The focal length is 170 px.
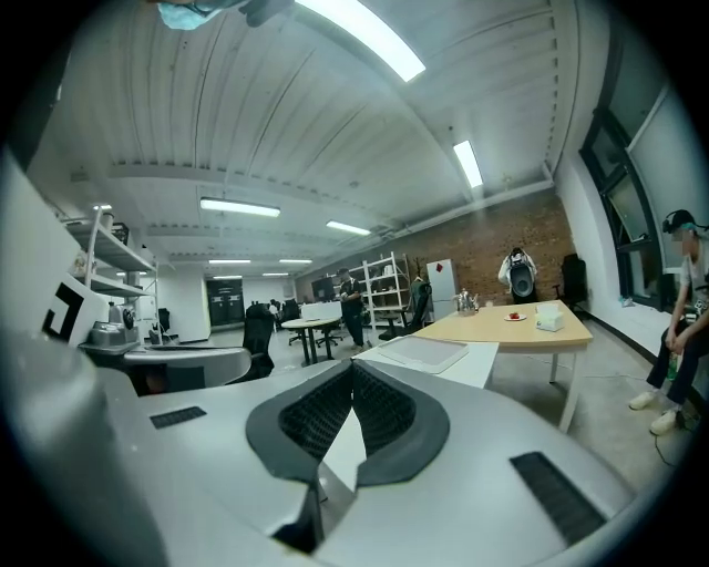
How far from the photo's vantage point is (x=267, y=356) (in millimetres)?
1533

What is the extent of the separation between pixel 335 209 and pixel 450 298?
9.235ft

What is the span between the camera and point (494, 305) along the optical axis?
289.0cm

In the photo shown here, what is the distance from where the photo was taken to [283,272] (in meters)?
6.00

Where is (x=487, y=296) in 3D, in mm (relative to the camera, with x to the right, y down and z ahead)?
(2822, 344, 2990)

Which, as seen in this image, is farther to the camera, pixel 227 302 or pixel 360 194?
pixel 227 302

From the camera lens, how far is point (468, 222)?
125.96 inches

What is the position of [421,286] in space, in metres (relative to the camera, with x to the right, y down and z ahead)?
(0.851, 0.079, 2.049)

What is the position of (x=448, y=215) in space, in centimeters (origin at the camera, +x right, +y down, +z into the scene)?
(203.3, -141.4, 324.0)

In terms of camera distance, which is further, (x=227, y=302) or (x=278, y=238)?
(x=227, y=302)

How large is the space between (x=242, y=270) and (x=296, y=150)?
5.53m

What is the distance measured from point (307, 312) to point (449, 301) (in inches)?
105.07

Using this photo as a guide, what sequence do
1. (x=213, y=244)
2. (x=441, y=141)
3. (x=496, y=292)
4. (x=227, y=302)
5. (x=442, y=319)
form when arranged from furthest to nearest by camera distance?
1. (x=227, y=302)
2. (x=213, y=244)
3. (x=496, y=292)
4. (x=441, y=141)
5. (x=442, y=319)

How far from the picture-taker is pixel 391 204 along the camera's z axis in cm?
337.5

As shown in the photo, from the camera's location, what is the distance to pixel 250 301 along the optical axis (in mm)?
5694

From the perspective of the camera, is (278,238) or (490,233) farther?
(278,238)

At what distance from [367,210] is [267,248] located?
3.38 m

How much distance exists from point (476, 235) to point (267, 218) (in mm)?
4490

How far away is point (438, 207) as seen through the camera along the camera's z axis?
11.980 ft

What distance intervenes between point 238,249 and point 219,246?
2.073ft

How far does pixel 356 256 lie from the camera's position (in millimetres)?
5704

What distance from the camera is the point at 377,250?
16.603 feet

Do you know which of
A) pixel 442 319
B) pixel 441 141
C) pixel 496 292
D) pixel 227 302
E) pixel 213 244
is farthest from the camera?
pixel 227 302
